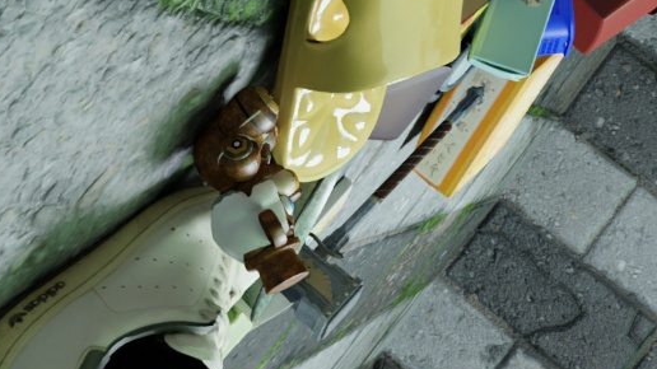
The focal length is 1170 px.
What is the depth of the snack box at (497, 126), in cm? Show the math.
Opposite edges: (544, 57), (446, 197)
Real span across the view ≈ 19.3 cm
Span in the image = sqrt((544 - 446)^2 + (197 - 57)^2) = 171 px
Depth = focal length * real span / span in the image = 1170 * 19.3 / 171 = 132.1 cm
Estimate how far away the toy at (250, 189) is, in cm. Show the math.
Opposite edges: (230, 99), (278, 292)
Real span across the view ≈ 11.9 cm
Span in the image = sqrt((278 - 230)^2 + (292 - 99)^2) = 199 px
Depth = focal length * real span / span in the image = 1170 * 11.9 / 199 = 70.0 cm
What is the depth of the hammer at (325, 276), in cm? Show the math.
Opposite edges: (473, 86), (320, 340)
Real span across the view ≈ 27.7 cm
Span in the image = sqrt((473 - 320)^2 + (340 - 86)^2) = 297 px
Depth = focal length * real span / span in the image = 1170 * 27.7 / 297 = 109.1 cm
